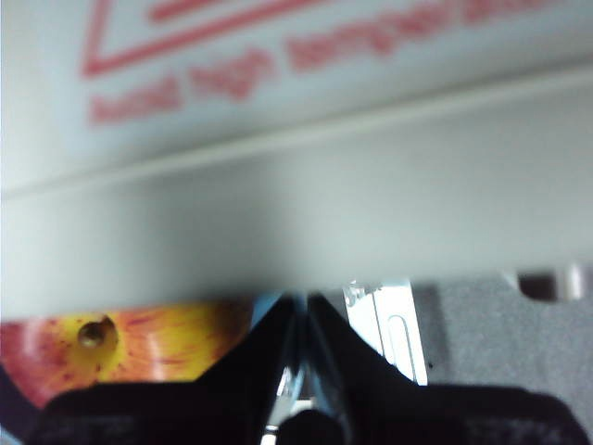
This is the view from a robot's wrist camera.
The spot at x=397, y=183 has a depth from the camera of 8cm.
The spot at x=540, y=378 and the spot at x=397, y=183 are 21cm apart.
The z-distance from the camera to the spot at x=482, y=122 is 7cm.
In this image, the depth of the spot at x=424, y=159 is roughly 7cm.
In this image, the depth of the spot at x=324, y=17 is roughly 7cm.
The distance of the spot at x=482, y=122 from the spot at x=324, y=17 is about 3cm.
